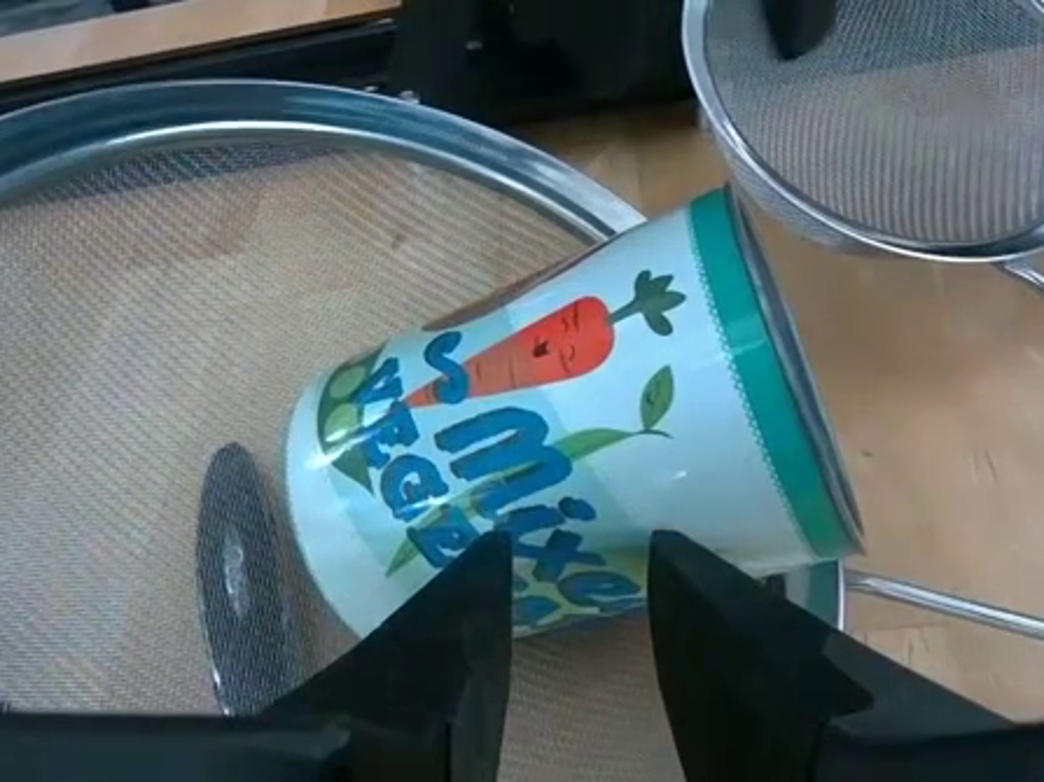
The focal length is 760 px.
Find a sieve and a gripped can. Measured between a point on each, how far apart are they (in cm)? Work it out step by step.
Sieve: at (933, 141), depth ≈ 19.6 cm
Gripped can: at (589, 416), depth ≈ 11.4 cm
Gap across the image ≈ 12.3 cm
Depth gap = 19.6 − 11.4 = 8.2 cm
Straight-line distance = √(gap across the image² + depth gap²) = √(12.3² + 8.2²) = 14.8 cm
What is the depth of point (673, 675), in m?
0.09
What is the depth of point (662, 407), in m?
0.11
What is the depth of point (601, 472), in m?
0.11
